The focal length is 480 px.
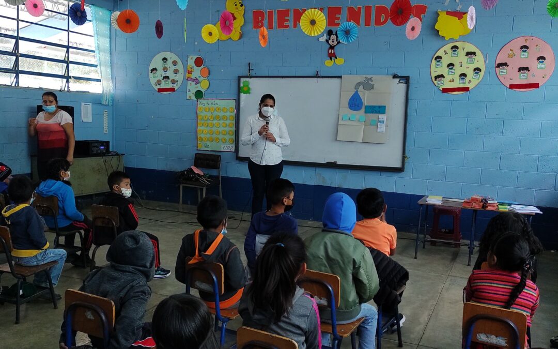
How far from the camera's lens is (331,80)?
5.95 m

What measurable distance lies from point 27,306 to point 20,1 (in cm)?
272

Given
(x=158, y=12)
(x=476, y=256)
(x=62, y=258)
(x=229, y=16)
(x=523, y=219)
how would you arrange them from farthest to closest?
(x=158, y=12), (x=229, y=16), (x=476, y=256), (x=62, y=258), (x=523, y=219)

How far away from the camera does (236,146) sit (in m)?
6.61

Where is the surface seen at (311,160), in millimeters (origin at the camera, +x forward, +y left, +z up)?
(6180, -417, 187)

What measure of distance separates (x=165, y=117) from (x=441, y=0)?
13.3ft

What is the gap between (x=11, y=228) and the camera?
10.2 feet

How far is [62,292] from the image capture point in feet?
11.7

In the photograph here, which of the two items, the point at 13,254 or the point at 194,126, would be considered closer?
the point at 13,254

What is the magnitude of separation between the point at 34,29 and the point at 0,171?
2447 millimetres

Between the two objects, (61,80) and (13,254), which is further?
(61,80)

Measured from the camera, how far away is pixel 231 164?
22.0ft

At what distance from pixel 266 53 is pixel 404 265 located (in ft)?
10.9

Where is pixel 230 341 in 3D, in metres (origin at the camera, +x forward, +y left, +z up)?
(2.67, 0.27, -0.93)

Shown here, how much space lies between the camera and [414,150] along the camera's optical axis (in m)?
5.67

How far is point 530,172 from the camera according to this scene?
5207 mm

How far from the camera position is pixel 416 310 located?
136 inches

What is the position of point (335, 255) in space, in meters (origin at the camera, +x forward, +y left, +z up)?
(2.24, -0.27, -0.38)

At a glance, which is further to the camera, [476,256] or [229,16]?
[229,16]

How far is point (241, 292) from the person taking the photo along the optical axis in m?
2.59

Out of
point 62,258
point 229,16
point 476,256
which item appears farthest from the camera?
point 229,16

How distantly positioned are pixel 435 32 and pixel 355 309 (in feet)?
13.5

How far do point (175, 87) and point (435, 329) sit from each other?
5092mm
